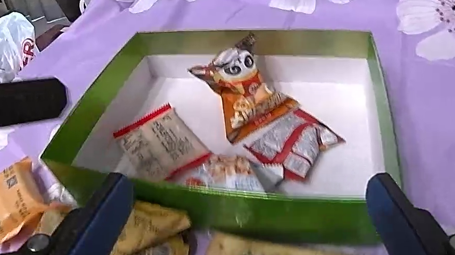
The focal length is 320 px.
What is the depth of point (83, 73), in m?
0.420
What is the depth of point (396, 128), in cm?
29.5
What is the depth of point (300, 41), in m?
0.331
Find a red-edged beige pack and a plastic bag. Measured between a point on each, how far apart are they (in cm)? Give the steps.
Red-edged beige pack: at (158, 140), depth ≈ 30.0 cm
Plastic bag: at (2, 52), depth ≈ 64.7 cm
Gap in the image plane ≈ 58.7 cm
Depth gap = 64.7 − 30.0 = 34.7 cm
Straight-line distance = √(gap in the image plane² + depth gap²) = √(58.7² + 34.7²) = 68.2 cm
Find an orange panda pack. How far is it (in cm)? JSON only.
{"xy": [246, 83], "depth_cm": 29.9}
